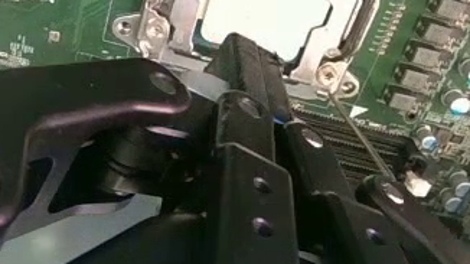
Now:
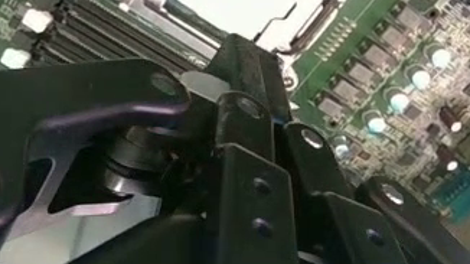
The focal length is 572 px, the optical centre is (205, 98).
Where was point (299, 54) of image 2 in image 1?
[351, 56]
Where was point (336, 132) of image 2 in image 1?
[417, 123]
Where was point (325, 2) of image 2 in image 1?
out of view
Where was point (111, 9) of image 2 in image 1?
hidden
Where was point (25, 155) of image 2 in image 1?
on the gripper
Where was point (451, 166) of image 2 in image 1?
out of view
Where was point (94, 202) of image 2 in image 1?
on the gripper
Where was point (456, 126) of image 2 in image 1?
out of view
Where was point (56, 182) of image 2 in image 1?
on the gripper
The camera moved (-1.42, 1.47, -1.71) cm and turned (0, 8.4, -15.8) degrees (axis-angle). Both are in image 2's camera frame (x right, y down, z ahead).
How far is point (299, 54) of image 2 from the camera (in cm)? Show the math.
Match in image 1: (351, 56)
Lens distortion: small
Without the rotation = (351, 56) rotated by (0, -8.4, 15.8) degrees = (271, 86)
Shift in y = 86 - 54 = 32 px
Pixels from centre = 86 - 98 = -12 px
Depth = (focal length * move down - pixels from centre * move ahead) / shift = (572 * 1.47 - (-12) * (-1.71)) / 32 = (840.84 - 20.52) / 32 = 820.32 / 32 = 25.6 cm
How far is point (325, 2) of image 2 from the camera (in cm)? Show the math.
Match in image 1: out of view, so can't triangulate
Depth by eye: about 24.2 cm
